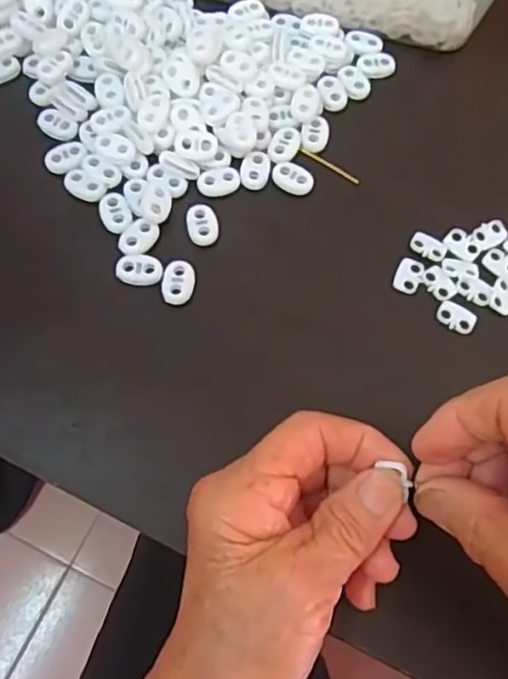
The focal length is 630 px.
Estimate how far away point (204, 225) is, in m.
0.32
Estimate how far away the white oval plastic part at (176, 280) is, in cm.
31.1
